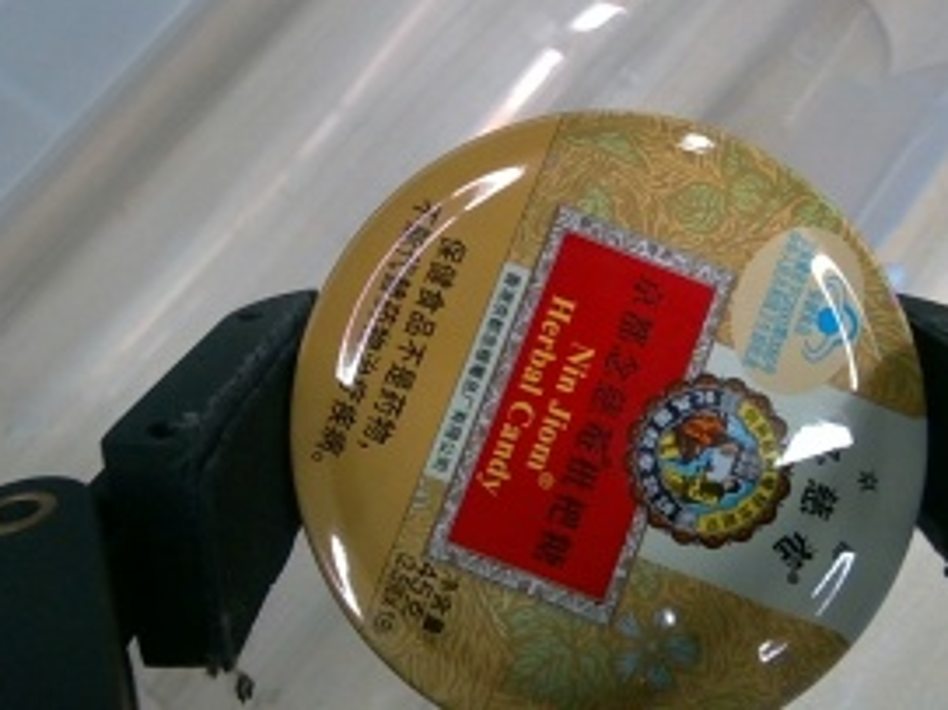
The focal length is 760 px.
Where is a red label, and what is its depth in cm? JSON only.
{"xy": [547, 512], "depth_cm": 7.7}
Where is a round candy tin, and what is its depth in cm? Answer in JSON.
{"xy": [606, 414], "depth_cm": 7.7}
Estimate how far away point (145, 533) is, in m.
0.066
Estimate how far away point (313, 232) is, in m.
0.239
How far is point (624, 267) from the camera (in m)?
0.078
